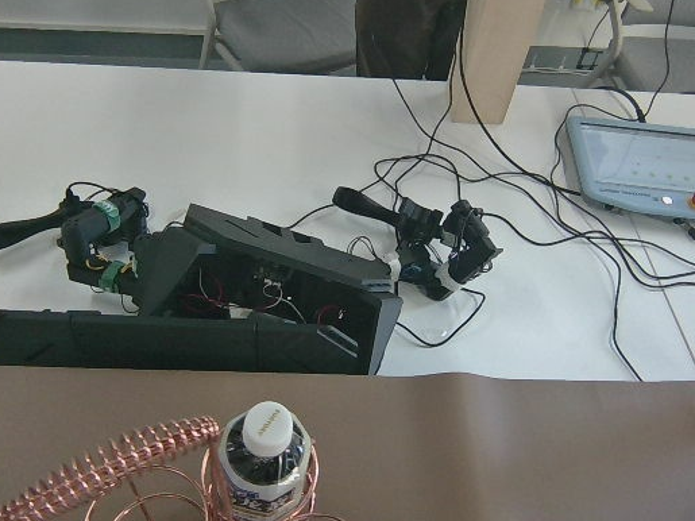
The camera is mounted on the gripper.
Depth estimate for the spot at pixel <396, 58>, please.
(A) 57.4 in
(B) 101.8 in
A

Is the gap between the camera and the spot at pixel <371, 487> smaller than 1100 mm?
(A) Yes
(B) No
A

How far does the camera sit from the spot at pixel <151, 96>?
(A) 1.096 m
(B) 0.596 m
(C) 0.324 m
A

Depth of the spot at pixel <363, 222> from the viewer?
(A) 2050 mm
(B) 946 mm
B

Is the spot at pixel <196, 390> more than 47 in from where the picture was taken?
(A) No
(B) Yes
A

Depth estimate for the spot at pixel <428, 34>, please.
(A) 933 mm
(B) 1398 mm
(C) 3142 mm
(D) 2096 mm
B

